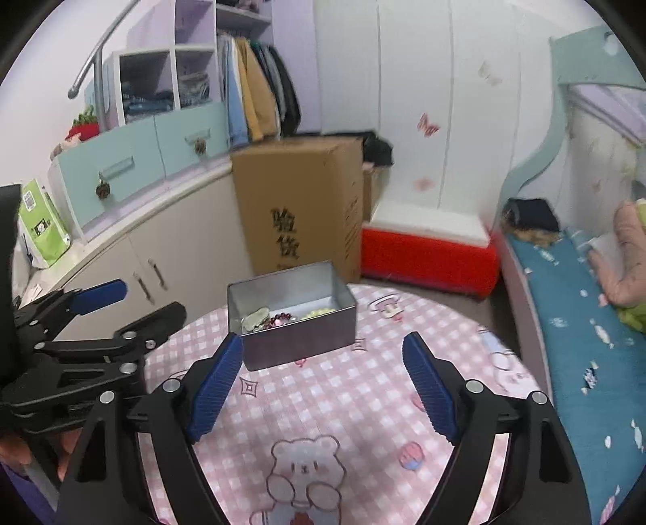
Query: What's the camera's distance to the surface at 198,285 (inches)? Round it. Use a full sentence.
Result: From the lens, the surface at 198,285 is about 35 inches away.
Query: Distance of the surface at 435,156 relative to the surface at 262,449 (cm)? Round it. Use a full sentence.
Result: Taking depth into account, the surface at 262,449 and the surface at 435,156 are 149 centimeters apart.
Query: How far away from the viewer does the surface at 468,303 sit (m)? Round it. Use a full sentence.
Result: In camera coordinates, the surface at 468,303 has a depth of 1.27 meters.
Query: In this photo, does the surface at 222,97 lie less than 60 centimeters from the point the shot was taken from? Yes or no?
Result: No.
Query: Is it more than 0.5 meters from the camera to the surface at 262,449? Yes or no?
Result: No.
